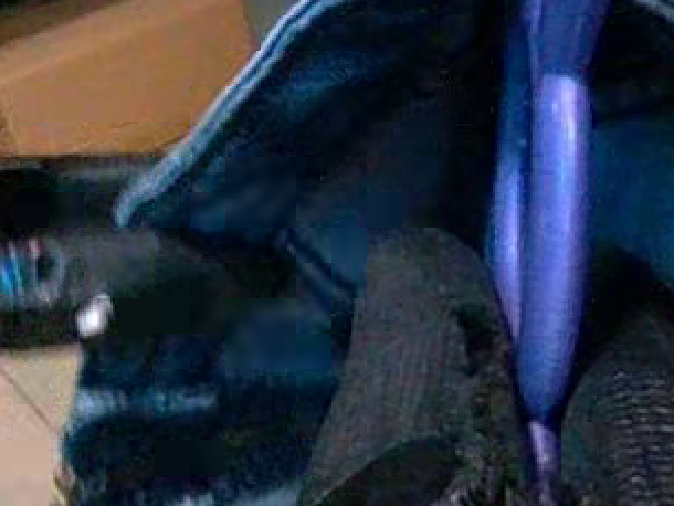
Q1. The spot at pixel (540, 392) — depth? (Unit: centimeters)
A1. Around 7 cm.

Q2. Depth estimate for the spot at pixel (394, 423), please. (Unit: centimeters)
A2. Around 6 cm.

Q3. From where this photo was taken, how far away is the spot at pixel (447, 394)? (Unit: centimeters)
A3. Around 7 cm.

